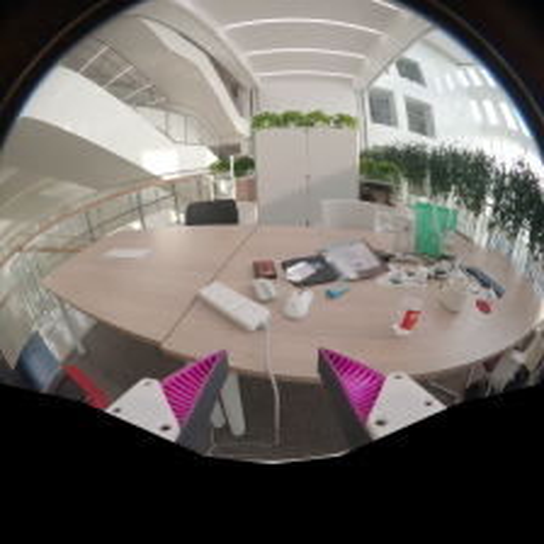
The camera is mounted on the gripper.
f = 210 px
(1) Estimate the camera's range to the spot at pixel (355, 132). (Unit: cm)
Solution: 247.8 centimeters.
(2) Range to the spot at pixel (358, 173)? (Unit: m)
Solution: 2.757 meters.
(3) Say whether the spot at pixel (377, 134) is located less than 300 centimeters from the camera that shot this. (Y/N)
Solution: N.
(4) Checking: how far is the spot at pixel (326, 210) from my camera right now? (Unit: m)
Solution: 1.275 meters.
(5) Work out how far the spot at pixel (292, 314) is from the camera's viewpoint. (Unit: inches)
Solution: 21.1 inches.
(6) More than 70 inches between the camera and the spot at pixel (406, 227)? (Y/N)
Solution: N.
